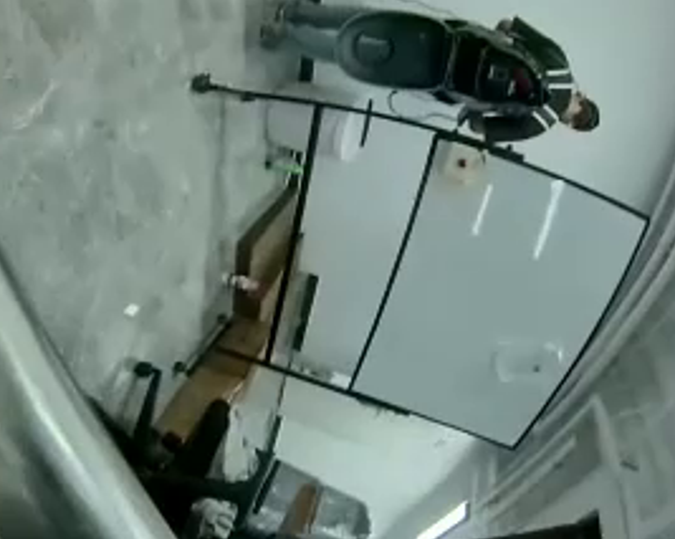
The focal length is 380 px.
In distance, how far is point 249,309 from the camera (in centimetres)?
238.0

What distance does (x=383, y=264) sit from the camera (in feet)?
9.558

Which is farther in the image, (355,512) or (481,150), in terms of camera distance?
(355,512)

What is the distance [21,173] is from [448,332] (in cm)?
161.0

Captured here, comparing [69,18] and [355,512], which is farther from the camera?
[355,512]

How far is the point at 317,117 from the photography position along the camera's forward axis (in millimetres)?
1493

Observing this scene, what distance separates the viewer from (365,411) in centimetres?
386.0

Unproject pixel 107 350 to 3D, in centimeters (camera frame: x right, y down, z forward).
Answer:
(-74.4, 24.8, 107.3)

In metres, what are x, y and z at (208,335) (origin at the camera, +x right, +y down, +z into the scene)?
(-0.730, 0.368, 2.093)

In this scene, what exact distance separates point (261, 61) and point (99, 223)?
4.284 ft

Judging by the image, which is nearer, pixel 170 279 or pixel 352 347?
pixel 170 279

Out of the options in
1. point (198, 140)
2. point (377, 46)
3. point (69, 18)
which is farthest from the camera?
point (377, 46)

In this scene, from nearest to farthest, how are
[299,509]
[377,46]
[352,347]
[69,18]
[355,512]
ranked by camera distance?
[299,509]
[69,18]
[377,46]
[355,512]
[352,347]

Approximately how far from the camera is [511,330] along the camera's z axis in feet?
5.369

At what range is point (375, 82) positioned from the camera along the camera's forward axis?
167.1 centimetres

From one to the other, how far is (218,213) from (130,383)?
906 mm

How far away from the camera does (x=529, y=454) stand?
9.895 feet

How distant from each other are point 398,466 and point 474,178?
11.606ft

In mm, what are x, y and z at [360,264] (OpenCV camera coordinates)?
(168, -39, 2951)

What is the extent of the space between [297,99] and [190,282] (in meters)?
0.887

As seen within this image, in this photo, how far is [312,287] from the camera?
120.10 inches

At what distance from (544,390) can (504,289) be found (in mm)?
520

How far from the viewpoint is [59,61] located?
2.129 feet
